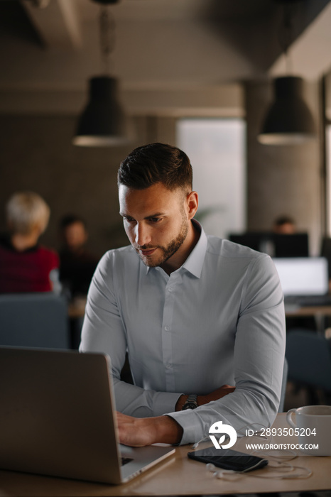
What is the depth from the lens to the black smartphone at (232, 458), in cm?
103.2
